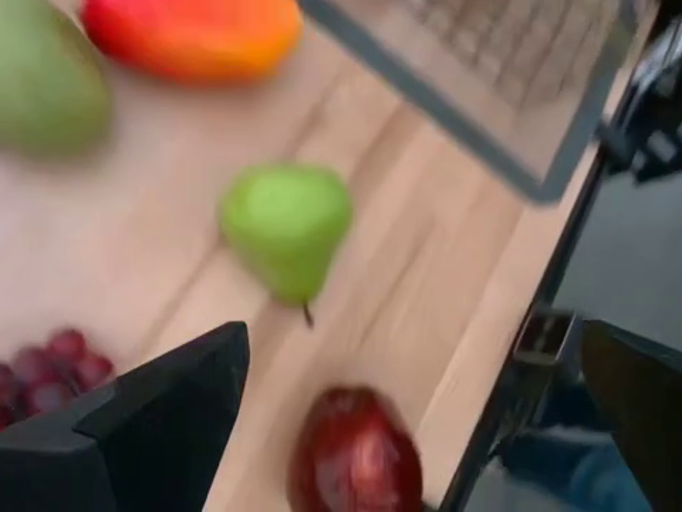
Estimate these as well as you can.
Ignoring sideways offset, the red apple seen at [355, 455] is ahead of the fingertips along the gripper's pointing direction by 9.5 centimetres.
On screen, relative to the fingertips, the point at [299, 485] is lower.
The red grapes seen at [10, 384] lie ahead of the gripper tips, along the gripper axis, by 8.3 centimetres.
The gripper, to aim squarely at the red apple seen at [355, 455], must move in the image down.
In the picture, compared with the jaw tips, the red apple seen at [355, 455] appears lower.
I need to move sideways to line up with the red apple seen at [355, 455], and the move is 1.8 centimetres to the left.
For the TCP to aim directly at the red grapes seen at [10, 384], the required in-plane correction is 17.9 centimetres to the left and 7.2 centimetres down.
